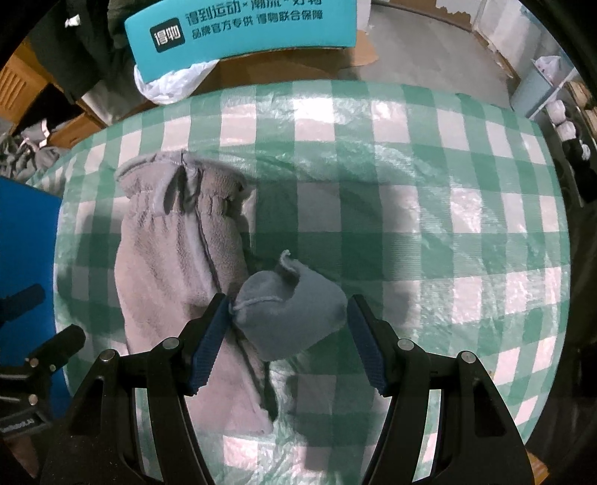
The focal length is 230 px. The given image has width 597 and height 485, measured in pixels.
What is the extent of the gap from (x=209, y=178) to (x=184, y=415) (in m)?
0.111

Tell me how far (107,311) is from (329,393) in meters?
0.206

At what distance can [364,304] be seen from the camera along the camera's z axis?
0.102m

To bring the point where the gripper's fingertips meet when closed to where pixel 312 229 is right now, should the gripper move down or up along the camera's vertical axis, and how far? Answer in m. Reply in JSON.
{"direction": "up", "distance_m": 0.045}

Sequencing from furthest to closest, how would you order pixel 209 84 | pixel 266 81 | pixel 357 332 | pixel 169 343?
pixel 266 81 > pixel 209 84 > pixel 357 332 > pixel 169 343

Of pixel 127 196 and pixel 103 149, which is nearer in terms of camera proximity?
pixel 127 196

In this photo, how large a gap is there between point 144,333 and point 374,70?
88.4 cm

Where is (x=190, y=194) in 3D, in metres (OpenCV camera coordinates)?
(-0.054, -0.025, 0.115)

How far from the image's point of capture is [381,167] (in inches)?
5.95

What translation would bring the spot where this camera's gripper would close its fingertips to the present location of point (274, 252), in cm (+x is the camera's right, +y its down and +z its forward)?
(-1.2, -2.9, 3.0)

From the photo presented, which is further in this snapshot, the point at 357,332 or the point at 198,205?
the point at 198,205

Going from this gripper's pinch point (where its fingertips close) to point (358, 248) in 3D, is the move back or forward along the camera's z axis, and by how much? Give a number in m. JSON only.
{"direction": "forward", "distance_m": 0.023}

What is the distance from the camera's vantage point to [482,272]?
13.2cm

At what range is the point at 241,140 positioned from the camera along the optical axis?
16.3cm

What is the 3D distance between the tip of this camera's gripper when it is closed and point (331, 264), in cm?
4.3

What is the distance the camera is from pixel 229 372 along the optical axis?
123mm

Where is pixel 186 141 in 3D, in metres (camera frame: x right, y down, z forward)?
(-0.087, -0.084, 0.168)

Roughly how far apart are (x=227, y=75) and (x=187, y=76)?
0.068m

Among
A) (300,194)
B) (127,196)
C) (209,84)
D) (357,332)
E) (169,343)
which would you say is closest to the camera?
(169,343)

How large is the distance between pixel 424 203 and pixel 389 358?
121mm

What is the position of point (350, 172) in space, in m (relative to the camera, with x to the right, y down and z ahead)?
(0.044, -0.049, 0.154)

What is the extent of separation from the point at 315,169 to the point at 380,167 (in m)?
0.047

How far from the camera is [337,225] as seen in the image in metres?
0.155

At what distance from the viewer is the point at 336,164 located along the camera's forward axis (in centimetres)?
15.6

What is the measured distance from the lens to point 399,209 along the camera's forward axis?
0.489ft

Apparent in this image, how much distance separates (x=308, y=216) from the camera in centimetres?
15.8

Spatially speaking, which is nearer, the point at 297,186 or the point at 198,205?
the point at 198,205
